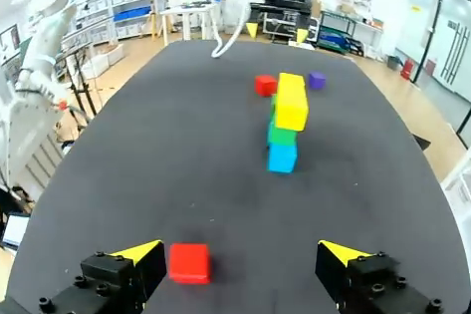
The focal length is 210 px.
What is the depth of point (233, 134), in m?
0.31
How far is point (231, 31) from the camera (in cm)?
351.4
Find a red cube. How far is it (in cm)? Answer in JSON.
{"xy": [187, 257], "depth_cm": 15.8}
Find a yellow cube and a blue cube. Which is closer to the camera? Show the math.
Yellow cube: at (292, 103), depth ≈ 21.5 cm
Blue cube: at (283, 155), depth ≈ 24.8 cm
Compare the depths: 21.5 < 24.8
Answer: yellow cube
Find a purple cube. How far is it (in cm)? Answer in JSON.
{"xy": [316, 78], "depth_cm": 41.3}
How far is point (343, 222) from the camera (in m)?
0.22
